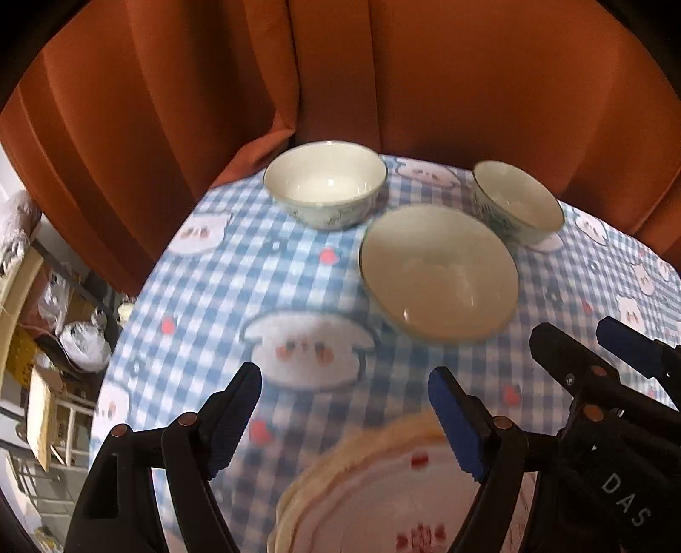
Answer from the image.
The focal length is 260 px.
Q: What's the camera depth reading for the point at (299,501) (cm)? No need to be exact.
A: 13 cm
Q: which of the point at (329,286) and the point at (435,182) does the camera see from farther away
A: the point at (435,182)
Q: If I drew a straight line from the point at (183,124) to the point at (286,353), how long would it be (cm)? No need to be exact.
A: 39 cm
Q: Work out how far the point at (462,357) is from the camera's viewpoint. [cm] No need to be exact.
A: 22 cm
